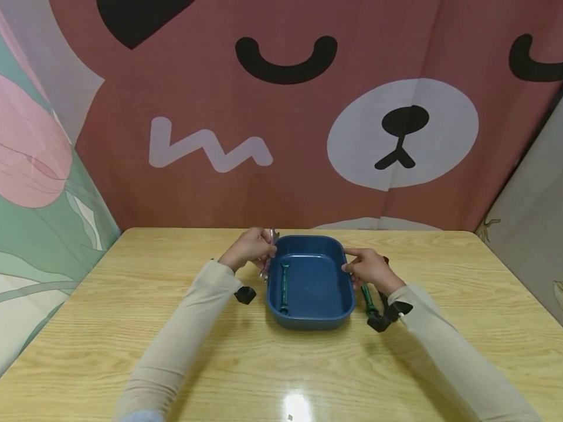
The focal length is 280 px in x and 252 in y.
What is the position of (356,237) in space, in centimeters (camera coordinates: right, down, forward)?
(20.7, 8.1, 76.6)

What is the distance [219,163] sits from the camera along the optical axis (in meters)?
0.66

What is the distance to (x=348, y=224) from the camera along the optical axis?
0.79 metres

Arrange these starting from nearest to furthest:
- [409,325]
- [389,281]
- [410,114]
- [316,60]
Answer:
[409,325], [389,281], [316,60], [410,114]

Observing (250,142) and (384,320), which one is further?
(250,142)

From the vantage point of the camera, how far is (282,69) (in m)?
0.53

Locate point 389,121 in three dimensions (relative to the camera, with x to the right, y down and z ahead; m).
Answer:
(0.233, -0.214, 0.597)

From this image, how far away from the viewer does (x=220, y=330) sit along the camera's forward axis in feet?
1.71

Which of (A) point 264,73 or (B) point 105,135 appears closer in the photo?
(A) point 264,73

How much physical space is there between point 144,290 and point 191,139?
38.5cm

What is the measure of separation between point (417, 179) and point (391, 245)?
7.96 inches

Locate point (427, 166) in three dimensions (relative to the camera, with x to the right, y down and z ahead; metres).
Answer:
(0.351, -0.118, 0.665)

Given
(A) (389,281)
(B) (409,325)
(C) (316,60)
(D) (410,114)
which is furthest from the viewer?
(D) (410,114)

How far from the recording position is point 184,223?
0.82 m

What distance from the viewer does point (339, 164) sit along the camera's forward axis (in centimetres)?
65.9

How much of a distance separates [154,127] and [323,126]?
1.218 ft

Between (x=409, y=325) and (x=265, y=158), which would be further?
(x=265, y=158)

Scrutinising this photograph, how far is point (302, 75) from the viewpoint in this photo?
1.751 feet

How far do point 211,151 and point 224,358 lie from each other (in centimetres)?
47.1

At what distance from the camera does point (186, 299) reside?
0.42 meters

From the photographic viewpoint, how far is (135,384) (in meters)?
0.35

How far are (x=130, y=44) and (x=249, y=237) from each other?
1.483 feet

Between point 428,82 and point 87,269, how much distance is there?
879 mm
